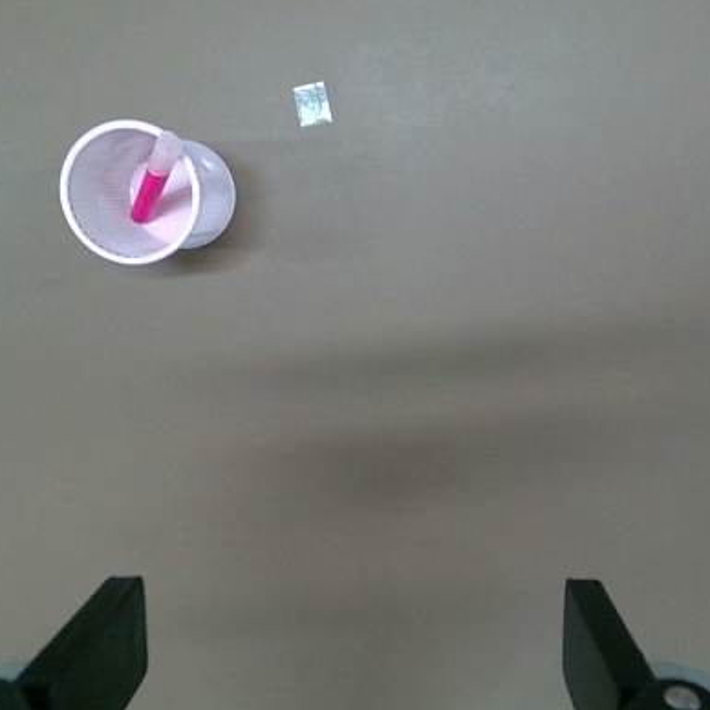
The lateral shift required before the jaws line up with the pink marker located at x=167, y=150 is 13 cm to the left.
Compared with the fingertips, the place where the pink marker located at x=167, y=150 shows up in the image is higher.
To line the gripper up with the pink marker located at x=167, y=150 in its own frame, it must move 14 cm up.
